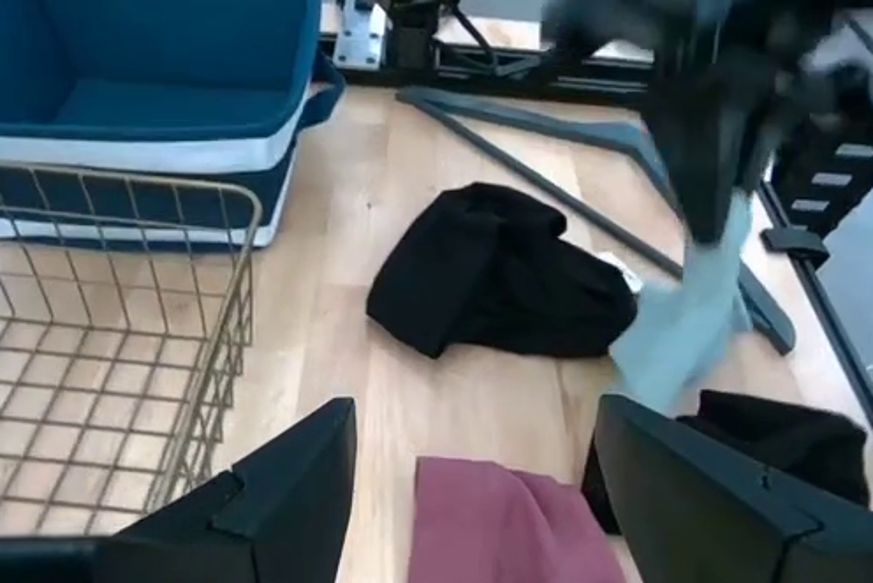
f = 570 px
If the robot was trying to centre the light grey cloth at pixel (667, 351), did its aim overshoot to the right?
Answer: no
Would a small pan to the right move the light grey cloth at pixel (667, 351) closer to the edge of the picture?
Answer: no
